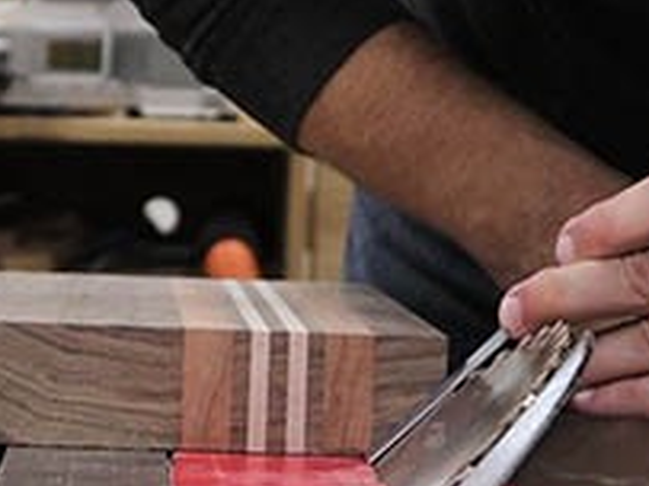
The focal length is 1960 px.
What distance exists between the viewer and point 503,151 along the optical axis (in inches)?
43.3

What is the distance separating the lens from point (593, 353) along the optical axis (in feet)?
2.76

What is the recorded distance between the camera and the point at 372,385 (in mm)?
891

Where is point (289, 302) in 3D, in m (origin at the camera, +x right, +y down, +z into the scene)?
(-0.02, 0.03, 1.04)

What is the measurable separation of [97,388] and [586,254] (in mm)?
227

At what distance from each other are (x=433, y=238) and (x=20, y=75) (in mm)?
1284

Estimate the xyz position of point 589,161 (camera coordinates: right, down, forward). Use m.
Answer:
(0.15, -0.04, 1.08)

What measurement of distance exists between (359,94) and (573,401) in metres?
0.33

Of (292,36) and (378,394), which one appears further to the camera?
(292,36)

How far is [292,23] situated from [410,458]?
0.41 meters

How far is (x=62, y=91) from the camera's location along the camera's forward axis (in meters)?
2.61

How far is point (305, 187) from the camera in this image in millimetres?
2664

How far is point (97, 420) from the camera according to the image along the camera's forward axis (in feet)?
2.89

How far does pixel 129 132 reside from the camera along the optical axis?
8.53 ft

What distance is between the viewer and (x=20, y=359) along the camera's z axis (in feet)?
2.88

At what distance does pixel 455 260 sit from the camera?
55.0 inches

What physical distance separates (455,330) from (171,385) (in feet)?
1.82

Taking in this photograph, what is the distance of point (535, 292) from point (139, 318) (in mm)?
204

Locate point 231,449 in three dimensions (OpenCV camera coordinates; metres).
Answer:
(-0.04, 0.09, 0.88)
